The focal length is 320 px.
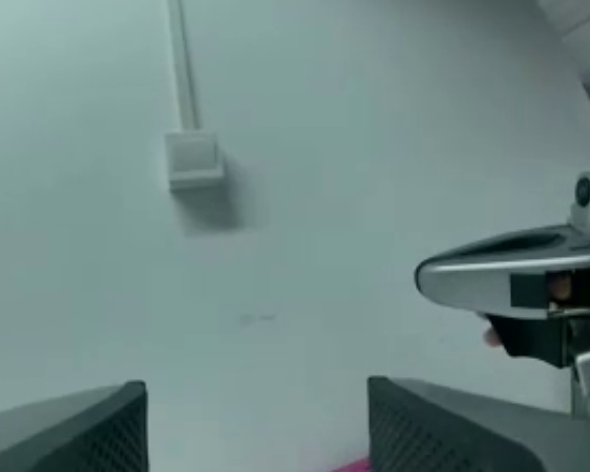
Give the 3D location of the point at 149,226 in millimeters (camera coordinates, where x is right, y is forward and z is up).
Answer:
(-221, 459, 14)

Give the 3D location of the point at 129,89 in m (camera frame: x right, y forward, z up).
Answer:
(-0.280, 0.481, 0.256)

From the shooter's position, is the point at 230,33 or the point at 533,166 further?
the point at 533,166

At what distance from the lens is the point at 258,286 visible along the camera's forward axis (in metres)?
0.509

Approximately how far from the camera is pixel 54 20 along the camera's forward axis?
443 millimetres

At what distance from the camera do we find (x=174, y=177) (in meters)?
0.444

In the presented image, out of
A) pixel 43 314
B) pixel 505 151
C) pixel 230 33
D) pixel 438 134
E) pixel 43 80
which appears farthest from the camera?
pixel 505 151

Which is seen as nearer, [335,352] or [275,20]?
[335,352]

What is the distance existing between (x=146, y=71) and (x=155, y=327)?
43.9 centimetres

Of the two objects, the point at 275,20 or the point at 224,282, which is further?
the point at 275,20

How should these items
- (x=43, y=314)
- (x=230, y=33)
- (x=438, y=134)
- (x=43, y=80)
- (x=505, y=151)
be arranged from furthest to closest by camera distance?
(x=505, y=151), (x=438, y=134), (x=230, y=33), (x=43, y=80), (x=43, y=314)

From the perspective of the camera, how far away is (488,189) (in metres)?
0.776

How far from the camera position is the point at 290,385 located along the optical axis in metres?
0.499

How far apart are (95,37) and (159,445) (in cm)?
71.0

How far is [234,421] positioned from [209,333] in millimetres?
146

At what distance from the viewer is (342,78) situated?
2.154ft

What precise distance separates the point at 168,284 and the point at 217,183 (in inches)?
6.86

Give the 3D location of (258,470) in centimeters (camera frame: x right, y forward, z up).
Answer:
(-4.9, 45.0, -37.7)

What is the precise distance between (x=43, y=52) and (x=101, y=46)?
0.359 feet

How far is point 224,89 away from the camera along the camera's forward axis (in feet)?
1.796

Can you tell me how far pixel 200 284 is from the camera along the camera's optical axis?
47.4cm

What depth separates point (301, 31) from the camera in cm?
64.3

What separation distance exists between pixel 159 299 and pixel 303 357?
249 millimetres
